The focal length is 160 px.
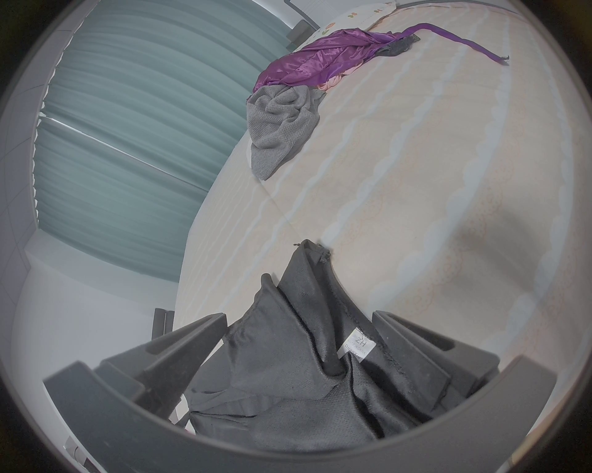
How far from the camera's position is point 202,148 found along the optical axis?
1201 millimetres

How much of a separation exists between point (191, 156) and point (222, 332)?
5.416 ft

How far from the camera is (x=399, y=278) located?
0.098 meters

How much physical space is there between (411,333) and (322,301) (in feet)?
0.247

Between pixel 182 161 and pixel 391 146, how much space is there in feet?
5.509

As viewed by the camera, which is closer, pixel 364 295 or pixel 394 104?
pixel 364 295

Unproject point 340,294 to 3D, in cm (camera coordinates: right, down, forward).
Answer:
(3.7, 4.7, 12.4)

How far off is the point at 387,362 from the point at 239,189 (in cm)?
49.2

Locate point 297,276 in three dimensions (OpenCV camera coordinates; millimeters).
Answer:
(2, 38, 153)

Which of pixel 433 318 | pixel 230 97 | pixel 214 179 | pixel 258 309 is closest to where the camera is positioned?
pixel 433 318

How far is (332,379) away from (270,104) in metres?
0.378

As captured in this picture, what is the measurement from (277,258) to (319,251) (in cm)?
7.2

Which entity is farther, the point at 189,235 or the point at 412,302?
the point at 189,235

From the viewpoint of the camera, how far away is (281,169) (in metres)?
0.284

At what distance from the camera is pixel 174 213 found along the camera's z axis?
4.905 feet

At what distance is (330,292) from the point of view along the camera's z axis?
129mm

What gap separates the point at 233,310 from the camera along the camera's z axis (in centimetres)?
24.3

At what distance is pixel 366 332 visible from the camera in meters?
0.098

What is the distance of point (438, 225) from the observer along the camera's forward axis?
88mm

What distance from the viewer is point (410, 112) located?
122 mm

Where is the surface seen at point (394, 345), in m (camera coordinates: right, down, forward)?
(0.051, 0.056, 0.065)

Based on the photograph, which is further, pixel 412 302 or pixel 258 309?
pixel 258 309

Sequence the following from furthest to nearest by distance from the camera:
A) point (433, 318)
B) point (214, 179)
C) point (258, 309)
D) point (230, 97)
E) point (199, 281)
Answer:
point (214, 179), point (230, 97), point (199, 281), point (258, 309), point (433, 318)
